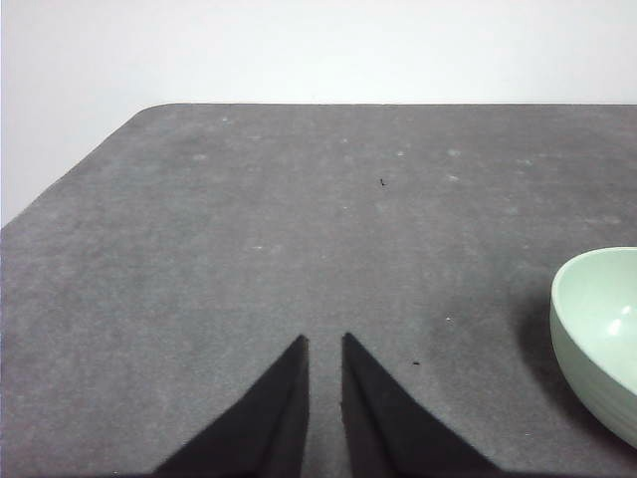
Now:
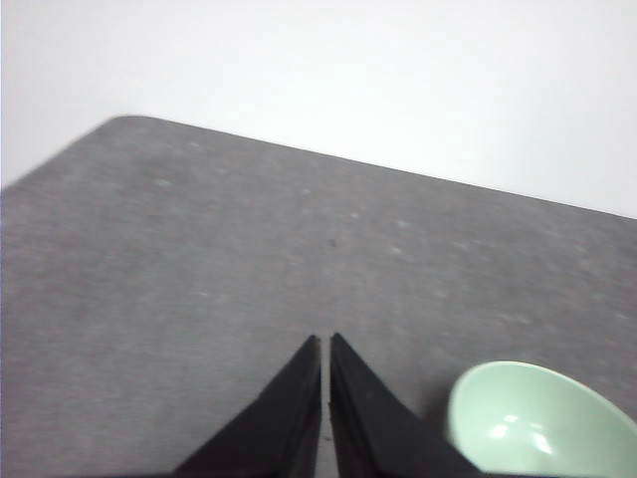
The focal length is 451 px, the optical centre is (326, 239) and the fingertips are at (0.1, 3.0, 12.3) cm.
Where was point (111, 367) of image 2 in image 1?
[179, 325]
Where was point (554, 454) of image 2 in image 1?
out of view
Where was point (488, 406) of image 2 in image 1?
[593, 301]
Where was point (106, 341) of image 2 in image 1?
[169, 302]
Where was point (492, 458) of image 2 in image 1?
[610, 357]
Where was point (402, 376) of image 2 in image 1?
[486, 294]
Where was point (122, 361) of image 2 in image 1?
[189, 318]
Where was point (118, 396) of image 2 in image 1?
[190, 350]
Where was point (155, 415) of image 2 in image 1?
[228, 363]
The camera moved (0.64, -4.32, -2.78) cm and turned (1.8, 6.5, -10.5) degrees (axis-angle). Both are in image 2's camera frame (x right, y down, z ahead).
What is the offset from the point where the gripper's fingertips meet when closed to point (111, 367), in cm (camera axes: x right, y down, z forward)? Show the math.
In image 1: (179, 325)
Lens distortion: small
Corrected for the turn = (179, 325) rotated by (-1.8, -6.5, 10.5) degrees = (104, 309)
Shift in y = 309 - 367 = -58 px
Pixels from centre = 309 - 239 = 70 px
Depth = (focal length * move down - pixels from centre * move ahead) / shift = (451 * (-4.32) - 70 * (-2.78)) / (-58) = (-1948.32 - (-194.6)) / (-58) = -1753.72 / (-58) = 30.2 cm
Right of the camera = (x - centre x) * depth / focal length = (111 - 326) * 30.2 / 451 = -14.4 cm
Down from the camera = (y - centre y) * depth / focal length = (367 - 239) * 30.2 / 451 = 8.6 cm
From the fingertips = (right, down, depth) - fingertips = (-14.4, 8.6, 30.2) - (0.1, 3.0, 12.3) = (-14.5, 5.6, 17.9) cm
Is that point where the fingertips would close? no
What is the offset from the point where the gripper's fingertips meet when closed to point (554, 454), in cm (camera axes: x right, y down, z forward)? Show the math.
In image 1: out of view, so can't triangulate
Estimated depth ≈ 31.0 cm
Right of the camera = (x - centre x) * depth / focal length = (554 - 326) * 31.0 / 451 = 15.7 cm
Down from the camera = (y - centre y) * depth / focal length = (454 - 239) * 31.0 / 451 = 14.8 cm
From the fingertips = (right, down, depth) - fingertips = (15.7, 14.8, 31.0) - (0.1, 3.0, 12.3) = (15.6, 11.8, 18.7) cm
Is that point where the fingertips would close? no
